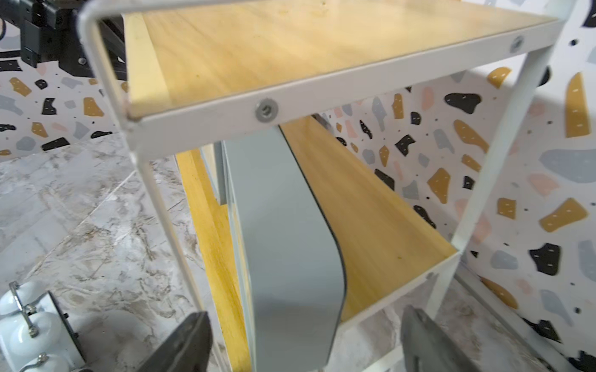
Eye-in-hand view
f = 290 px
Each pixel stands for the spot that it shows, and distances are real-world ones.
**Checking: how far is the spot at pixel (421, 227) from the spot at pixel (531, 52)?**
16 cm

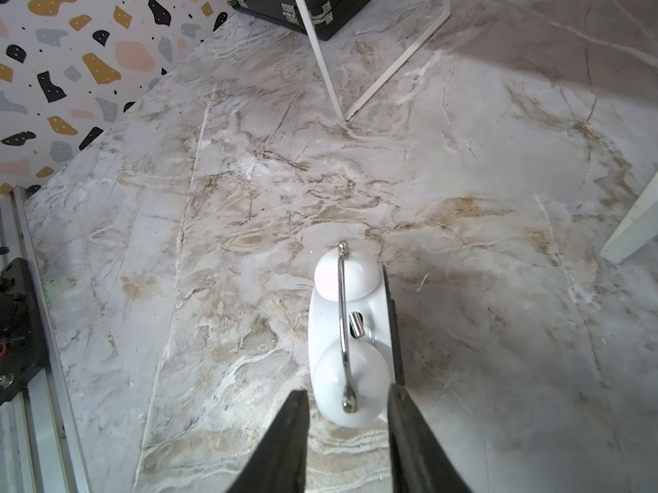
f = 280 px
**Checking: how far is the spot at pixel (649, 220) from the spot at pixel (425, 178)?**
16 cm

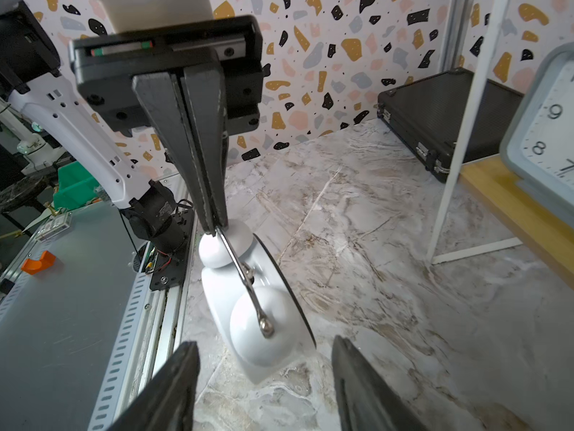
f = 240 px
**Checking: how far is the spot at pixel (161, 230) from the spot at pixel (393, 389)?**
43 cm

